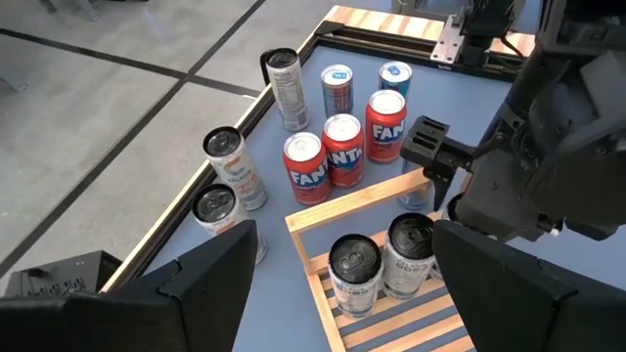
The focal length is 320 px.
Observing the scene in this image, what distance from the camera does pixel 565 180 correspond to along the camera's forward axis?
0.17m

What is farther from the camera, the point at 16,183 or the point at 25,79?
the point at 25,79

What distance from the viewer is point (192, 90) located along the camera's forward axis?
1.94 m

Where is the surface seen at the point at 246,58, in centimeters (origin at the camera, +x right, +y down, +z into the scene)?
(-45.1, -79.1, 206.1)

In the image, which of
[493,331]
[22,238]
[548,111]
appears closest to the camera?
[493,331]

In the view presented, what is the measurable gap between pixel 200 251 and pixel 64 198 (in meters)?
1.93

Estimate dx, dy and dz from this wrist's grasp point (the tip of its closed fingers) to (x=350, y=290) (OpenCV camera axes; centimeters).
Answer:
(2.5, 9.3, 20.9)

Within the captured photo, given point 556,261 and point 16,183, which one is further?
point 16,183

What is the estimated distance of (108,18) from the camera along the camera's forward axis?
2.65 meters

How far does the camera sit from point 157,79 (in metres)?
2.05

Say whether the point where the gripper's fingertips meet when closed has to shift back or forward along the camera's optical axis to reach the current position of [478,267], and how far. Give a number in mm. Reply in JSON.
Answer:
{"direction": "back", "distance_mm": 29}

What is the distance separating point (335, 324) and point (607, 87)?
37.5 centimetres

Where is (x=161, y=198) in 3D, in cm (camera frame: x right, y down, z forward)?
(-72.6, 9.3, 148.6)

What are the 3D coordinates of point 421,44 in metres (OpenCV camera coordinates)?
(0.243, -0.312, 0.729)

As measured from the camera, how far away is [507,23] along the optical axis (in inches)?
21.24

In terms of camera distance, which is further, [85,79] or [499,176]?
[85,79]

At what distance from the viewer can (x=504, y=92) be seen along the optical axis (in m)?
0.64

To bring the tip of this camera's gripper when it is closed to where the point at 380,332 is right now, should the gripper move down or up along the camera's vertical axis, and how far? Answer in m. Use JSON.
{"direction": "down", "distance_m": 0.180}

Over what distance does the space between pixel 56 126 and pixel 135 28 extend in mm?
1066

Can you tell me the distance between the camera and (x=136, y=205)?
1483mm

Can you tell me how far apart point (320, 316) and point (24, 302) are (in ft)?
1.43

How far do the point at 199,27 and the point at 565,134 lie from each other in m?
2.68

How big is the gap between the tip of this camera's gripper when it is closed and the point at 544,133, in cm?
13.5

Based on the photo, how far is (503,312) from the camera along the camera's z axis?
0.237ft

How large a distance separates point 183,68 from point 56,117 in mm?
822

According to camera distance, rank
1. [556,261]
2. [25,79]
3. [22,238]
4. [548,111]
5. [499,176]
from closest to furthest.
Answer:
[548,111], [499,176], [556,261], [22,238], [25,79]

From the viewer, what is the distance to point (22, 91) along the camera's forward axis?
2147 mm
